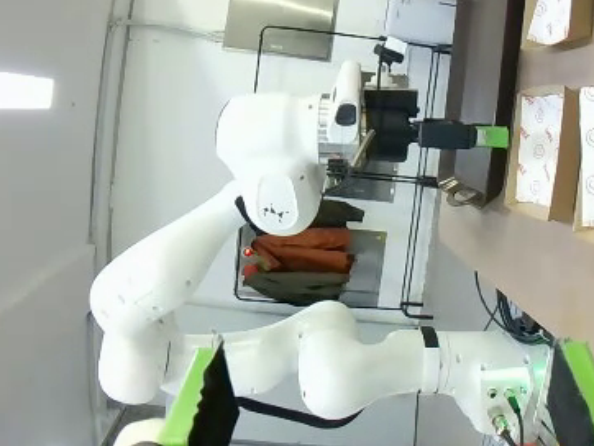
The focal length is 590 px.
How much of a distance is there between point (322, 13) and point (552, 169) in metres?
3.715

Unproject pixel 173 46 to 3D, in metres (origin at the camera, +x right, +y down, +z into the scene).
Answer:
(-0.909, -1.243, 4.080)

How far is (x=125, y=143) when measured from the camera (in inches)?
165.44

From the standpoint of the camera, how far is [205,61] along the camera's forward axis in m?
4.096

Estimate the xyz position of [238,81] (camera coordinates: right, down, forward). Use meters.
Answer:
(-0.425, -0.994, 4.118)

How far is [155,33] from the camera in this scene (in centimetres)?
406.3

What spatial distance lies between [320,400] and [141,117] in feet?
11.849

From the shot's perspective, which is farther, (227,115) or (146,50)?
(146,50)

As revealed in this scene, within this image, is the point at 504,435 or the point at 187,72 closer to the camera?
the point at 504,435

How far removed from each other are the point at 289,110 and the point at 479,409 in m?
0.606

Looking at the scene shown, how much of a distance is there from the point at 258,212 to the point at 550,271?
1.158 ft

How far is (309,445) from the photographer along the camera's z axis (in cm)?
457.2

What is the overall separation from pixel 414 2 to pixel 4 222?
3013 mm

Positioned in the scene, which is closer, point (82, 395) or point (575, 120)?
point (575, 120)

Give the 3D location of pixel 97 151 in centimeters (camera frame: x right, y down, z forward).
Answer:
(-138.6, -47.5, 394.6)

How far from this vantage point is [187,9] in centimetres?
402.9

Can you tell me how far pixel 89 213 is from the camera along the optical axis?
3.980m

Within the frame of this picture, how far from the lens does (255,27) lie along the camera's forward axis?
4.047 meters

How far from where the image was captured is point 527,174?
665 millimetres

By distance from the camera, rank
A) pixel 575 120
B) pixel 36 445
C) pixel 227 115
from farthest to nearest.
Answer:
pixel 36 445, pixel 227 115, pixel 575 120

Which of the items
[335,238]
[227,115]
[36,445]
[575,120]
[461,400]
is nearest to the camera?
[575,120]

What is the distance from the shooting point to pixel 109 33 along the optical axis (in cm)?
377.2

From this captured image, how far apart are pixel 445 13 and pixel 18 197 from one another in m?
3.033
